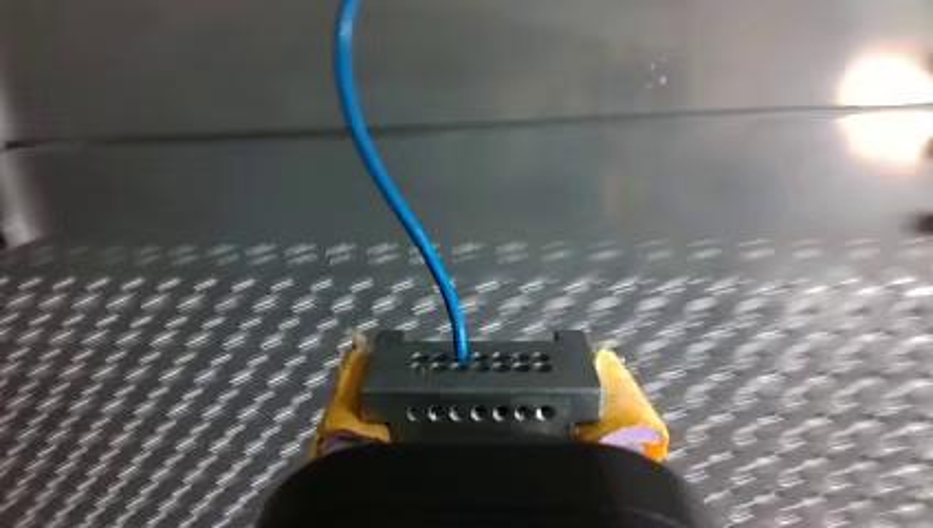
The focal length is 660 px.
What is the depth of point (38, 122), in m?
0.313
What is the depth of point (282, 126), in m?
0.292
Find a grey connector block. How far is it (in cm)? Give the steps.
Pixel: (513, 397)
Opposite edges: (364, 386), (599, 386)
Size in pixels = 599 − 364 = 235 px
Real size ≈ 3.9 cm
Distance from the camera = focal length × real size ÷ size in pixels = 660 × 3.9 ÷ 235 = 11.0 cm
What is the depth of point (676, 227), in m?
0.274
